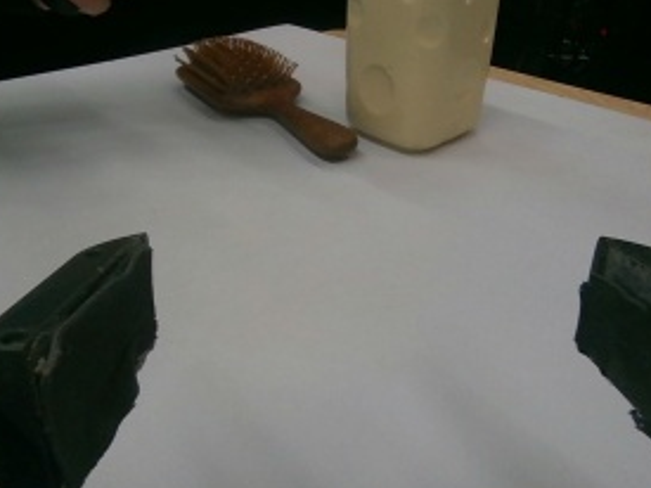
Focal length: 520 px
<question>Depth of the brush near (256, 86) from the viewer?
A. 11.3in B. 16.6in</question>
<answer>B</answer>
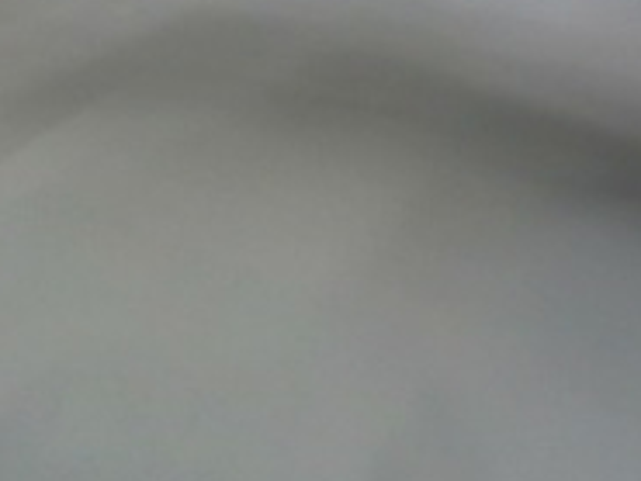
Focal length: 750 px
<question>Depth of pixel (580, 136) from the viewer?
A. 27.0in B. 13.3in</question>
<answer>B</answer>
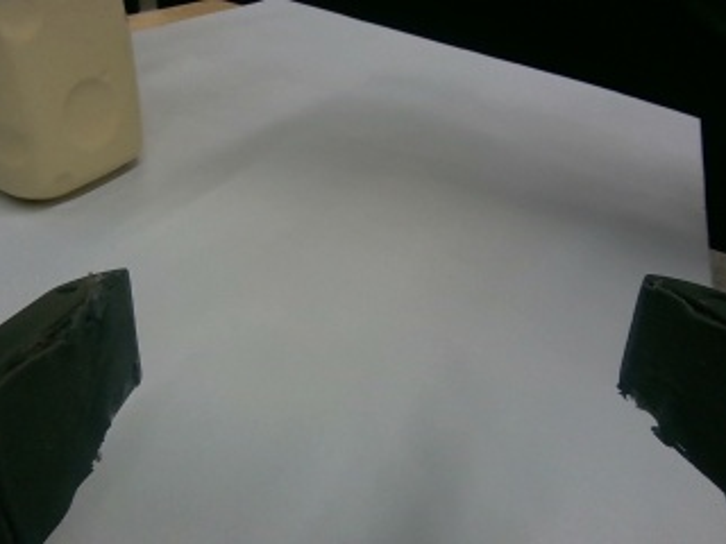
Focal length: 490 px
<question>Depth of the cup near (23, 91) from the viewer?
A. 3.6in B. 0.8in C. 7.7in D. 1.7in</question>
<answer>C</answer>
